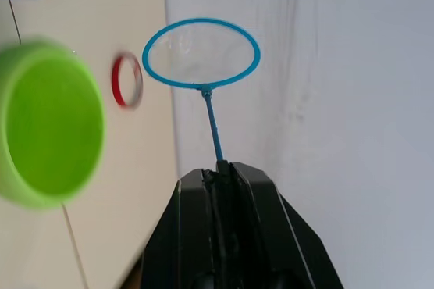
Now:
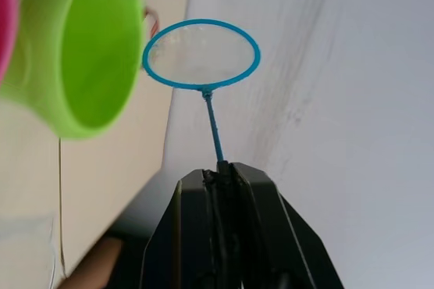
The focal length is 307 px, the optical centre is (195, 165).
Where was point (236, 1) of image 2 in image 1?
[231, 0]
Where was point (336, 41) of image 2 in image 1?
[346, 14]
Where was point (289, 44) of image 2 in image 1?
[296, 29]
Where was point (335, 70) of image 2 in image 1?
[352, 45]
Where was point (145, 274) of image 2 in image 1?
on the gripper
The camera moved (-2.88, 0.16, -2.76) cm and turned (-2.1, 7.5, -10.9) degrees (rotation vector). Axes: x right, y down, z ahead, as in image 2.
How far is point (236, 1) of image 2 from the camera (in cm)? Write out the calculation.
Match in image 1: (231, 0)
Lens distortion: small
Without the rotation = (231, 0) rotated by (2.1, -7.5, 10.9) degrees = (223, -6)
Disparity in x = 223 − 236 = -13 px
Pixels from centre = 223 − 195 = 28 px
Depth = (focal length × move right − pixels from centre × move ahead) / disparity = (307 × (-2.88) − 28 × (-2.76)) / (-13) = (-884.16 − (-77.28)) / (-13) = -806.88 / (-13) = 62.1 cm
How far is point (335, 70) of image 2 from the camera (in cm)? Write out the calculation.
Match in image 1: (352, 45)
Lens distortion: small
Without the rotation = (352, 45) rotated by (2.1, -7.5, 10.9) degrees = (326, 66)
Disparity in x = 326 − 335 = -9 px, too small to triangulate
Depth by eye ≈ 60.7 cm
